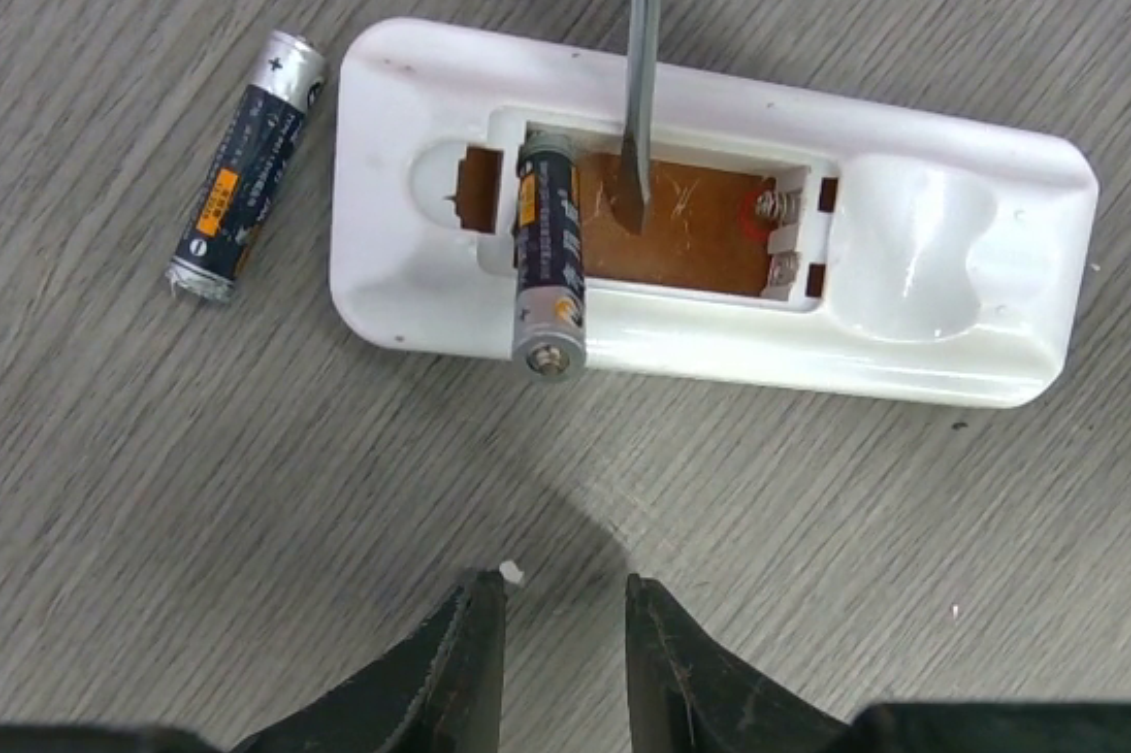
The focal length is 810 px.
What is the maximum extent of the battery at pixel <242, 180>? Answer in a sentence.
At its longest, the battery at pixel <242, 180> measures roughly 4.2 cm.
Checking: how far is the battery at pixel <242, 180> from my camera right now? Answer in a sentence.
The distance between the lens and the battery at pixel <242, 180> is 12.4 cm.
